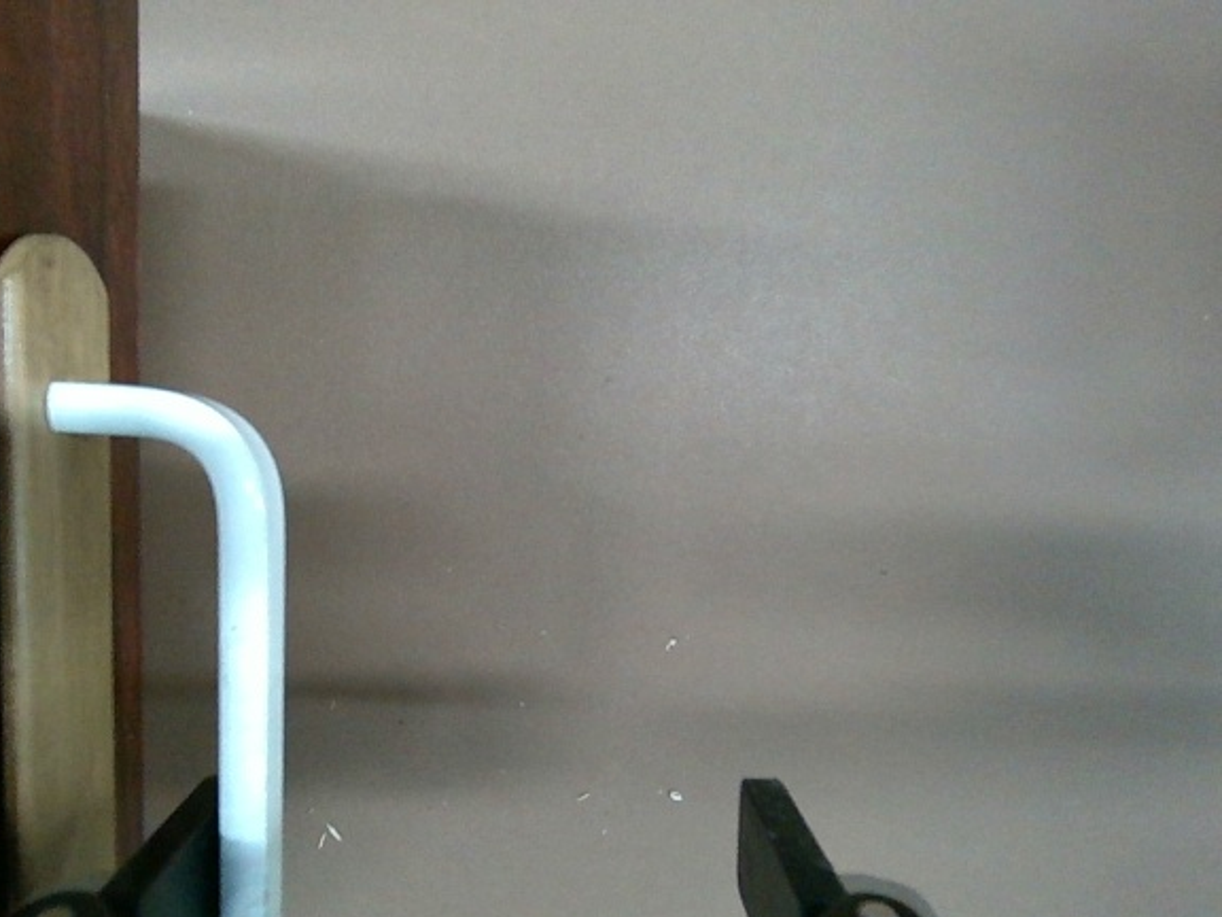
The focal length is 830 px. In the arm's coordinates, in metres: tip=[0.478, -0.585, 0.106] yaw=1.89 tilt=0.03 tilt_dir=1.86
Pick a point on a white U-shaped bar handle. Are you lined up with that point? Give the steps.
White U-shaped bar handle: at (200, 425)
Going straight down, the gripper lands at: (508, 671)
Gap right in the image: about -0.041 m
Gap up in the image: about 0.081 m
Image right, in the arm's axes = (cos(yaw), sin(yaw)) = (cos(1.89), sin(1.89)) = (-0.314, 0.949)
Image up, in the arm's axes = (-sin(yaw), cos(yaw)) = (-0.949, -0.314)
Move = gap right * image right + gap up * image up = -0.041 * (-0.314, 0.949) + 0.081 * (-0.949, -0.314) = (-0.064, -0.064) m
Goal = tip + move = (0.478, -0.585) + (-0.064, -0.064) = (0.414, -0.649) m
Distance to move = sqrt((-0.064)^2 + (-0.064)^2) = 0.091 m
Lined up (within 0.02 m)? 0.091 >= 0.02, so no
